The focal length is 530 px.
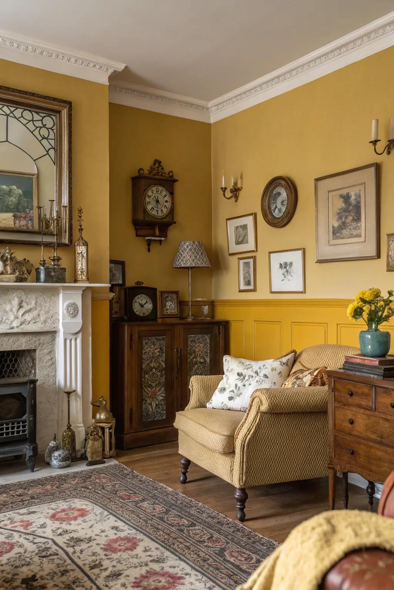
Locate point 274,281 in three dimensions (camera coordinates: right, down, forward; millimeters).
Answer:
(684, -120, 4621)

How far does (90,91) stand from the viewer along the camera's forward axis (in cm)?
430

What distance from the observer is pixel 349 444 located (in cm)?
281

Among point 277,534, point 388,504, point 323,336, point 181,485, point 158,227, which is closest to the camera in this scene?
point 388,504

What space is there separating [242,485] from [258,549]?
43 centimetres

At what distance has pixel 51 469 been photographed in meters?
3.79

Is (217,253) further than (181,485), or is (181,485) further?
(217,253)

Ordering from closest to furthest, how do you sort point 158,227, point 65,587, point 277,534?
point 65,587 → point 277,534 → point 158,227

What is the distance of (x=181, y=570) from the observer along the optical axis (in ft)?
7.81

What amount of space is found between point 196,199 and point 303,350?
88.8 inches

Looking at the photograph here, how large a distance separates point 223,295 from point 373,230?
1.88 metres

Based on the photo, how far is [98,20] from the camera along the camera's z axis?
367 cm

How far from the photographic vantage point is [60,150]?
412 cm

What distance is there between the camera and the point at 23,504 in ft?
10.3

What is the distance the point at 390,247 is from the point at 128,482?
2385mm

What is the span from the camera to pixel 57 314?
13.4 feet

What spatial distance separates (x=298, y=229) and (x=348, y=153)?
2.43ft

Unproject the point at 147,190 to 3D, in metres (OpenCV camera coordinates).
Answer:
(-0.47, -0.98, 4.94)

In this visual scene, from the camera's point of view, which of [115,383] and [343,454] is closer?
[343,454]

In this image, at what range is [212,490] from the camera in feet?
11.2

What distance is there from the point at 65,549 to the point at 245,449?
106cm

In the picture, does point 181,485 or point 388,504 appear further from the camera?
point 181,485

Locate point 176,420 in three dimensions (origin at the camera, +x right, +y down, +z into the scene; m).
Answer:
(-0.15, 0.87, 3.65)
